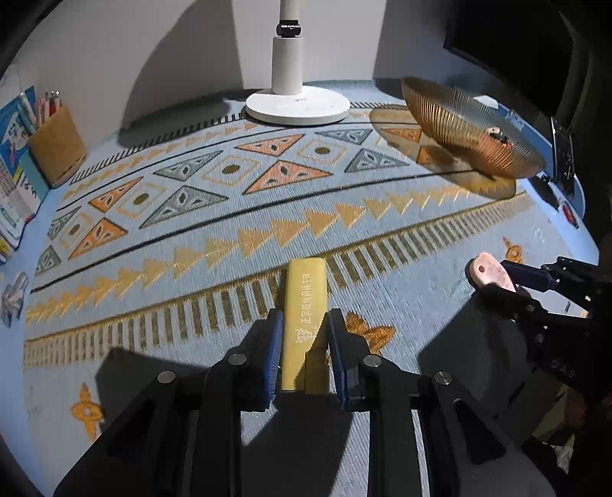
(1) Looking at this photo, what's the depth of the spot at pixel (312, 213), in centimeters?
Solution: The depth is 18.3 cm.
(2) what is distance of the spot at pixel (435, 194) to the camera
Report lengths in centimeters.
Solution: 21.0 cm from the camera.
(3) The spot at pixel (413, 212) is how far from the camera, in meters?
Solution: I'd estimate 0.191 m.
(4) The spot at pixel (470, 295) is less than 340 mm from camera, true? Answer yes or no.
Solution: yes
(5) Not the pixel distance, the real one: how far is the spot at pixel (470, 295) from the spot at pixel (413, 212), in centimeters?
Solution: That's roughly 8.8 cm.
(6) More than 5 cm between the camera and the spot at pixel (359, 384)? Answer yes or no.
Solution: yes
